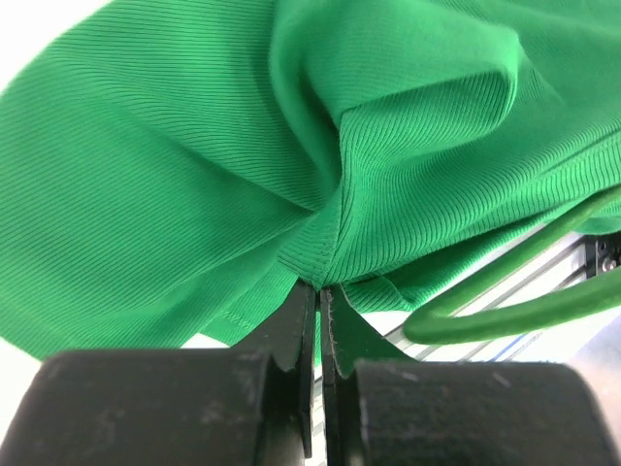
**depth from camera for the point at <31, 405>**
3.1 cm from the camera.

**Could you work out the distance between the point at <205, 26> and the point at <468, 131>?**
About 10.7 cm, straight-line.

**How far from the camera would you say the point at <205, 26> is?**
The camera is 14.6 cm from the point at <205, 26>.

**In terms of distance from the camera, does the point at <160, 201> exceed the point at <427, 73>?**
Yep

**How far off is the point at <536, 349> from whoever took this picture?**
Roughly 33.9 cm from the viewpoint.

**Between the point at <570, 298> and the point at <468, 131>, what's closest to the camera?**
That would be the point at <570, 298>.

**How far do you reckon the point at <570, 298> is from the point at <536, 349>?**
28.0 cm

